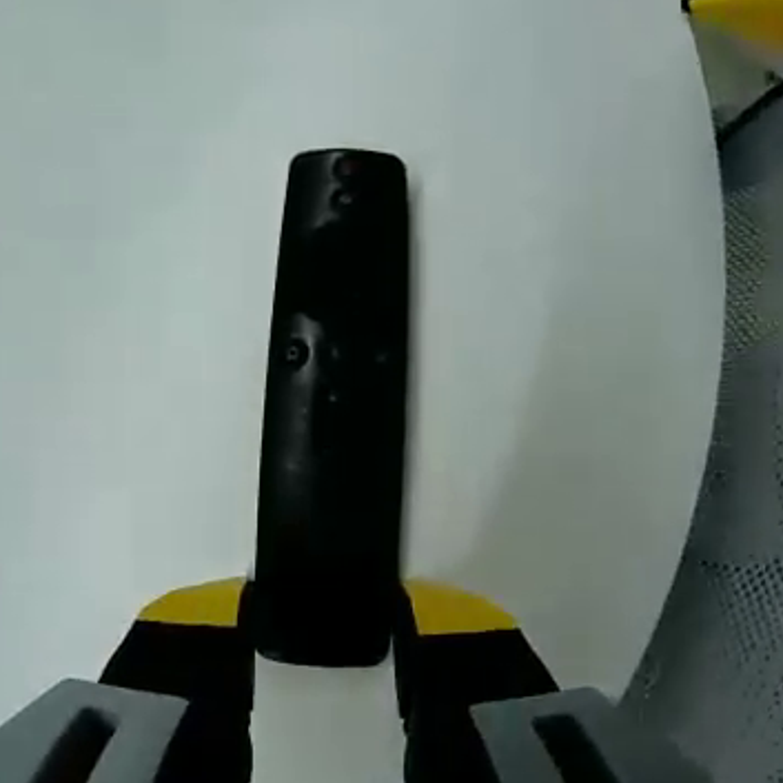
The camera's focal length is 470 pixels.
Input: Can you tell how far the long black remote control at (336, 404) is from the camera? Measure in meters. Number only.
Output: 0.117
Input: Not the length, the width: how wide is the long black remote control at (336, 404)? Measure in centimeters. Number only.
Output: 3.6
